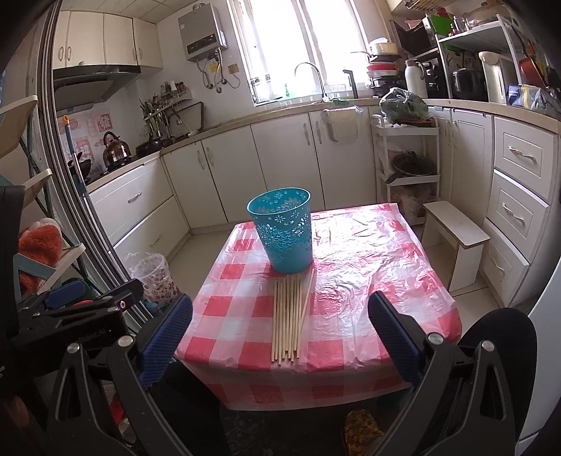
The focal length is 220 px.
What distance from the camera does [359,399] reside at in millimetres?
297

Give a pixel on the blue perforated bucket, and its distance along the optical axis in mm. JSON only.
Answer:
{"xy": [284, 233], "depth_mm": 413}

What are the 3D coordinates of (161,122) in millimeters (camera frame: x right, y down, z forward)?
(-1118, -1054, 1605)

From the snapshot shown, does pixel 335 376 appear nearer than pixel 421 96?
Yes

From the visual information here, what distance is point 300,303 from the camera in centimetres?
39.4

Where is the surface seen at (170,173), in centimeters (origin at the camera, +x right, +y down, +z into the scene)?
(-85.5, -47.5, 147.4)

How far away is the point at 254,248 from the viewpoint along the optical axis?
596 mm

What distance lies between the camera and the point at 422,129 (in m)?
0.84

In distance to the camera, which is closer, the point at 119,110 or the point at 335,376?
the point at 335,376

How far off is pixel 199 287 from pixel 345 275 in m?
1.00

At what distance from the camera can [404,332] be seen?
0.08 meters

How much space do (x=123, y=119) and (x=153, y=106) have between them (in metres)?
0.33

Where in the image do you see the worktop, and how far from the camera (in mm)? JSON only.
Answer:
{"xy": [386, 281], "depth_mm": 383}

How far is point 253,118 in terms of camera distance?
3.953 ft

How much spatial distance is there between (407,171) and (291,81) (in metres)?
1.23

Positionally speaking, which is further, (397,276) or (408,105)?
(408,105)

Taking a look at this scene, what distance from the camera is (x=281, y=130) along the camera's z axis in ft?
4.02

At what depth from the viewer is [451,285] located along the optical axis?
71.0cm

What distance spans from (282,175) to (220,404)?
4.266ft
